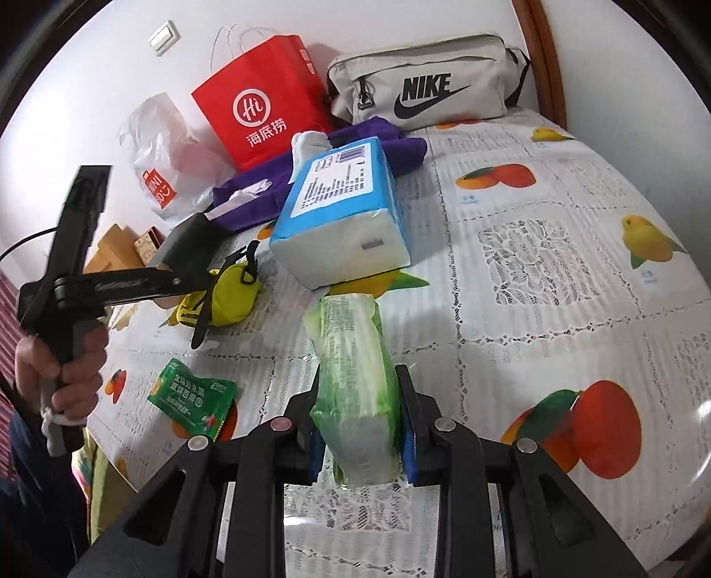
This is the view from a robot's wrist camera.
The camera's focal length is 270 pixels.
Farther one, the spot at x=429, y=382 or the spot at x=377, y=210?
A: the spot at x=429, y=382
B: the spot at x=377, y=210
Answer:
B
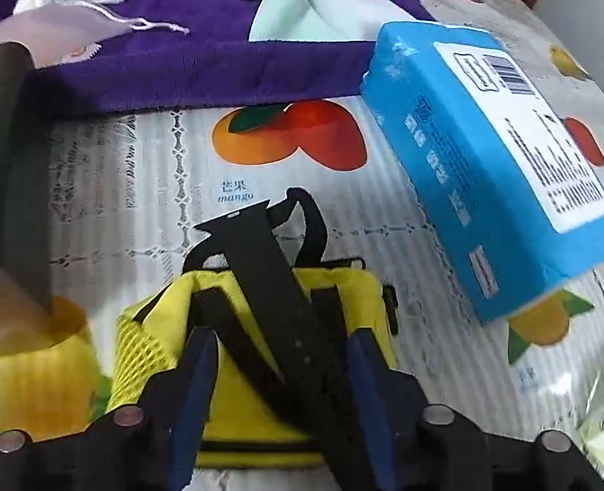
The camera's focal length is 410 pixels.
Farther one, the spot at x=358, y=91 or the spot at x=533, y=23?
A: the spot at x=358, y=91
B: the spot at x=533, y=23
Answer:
B
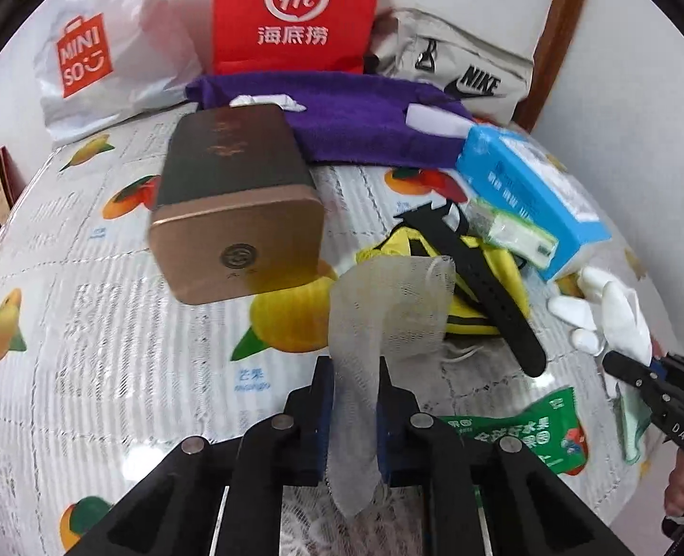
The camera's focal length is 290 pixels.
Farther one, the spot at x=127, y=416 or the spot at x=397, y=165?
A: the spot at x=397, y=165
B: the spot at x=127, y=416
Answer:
A
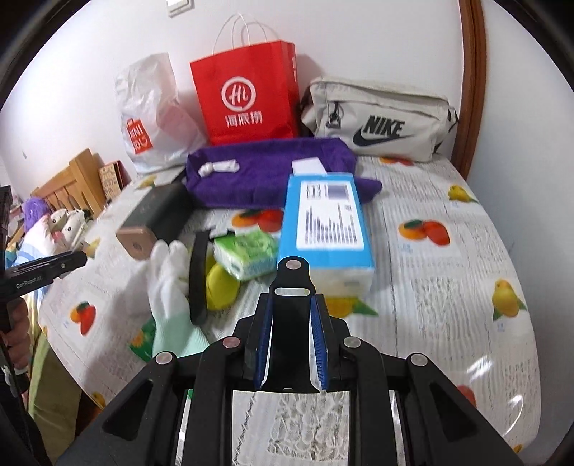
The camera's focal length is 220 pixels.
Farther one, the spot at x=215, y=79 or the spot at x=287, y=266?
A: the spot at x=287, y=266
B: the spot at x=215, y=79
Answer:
B
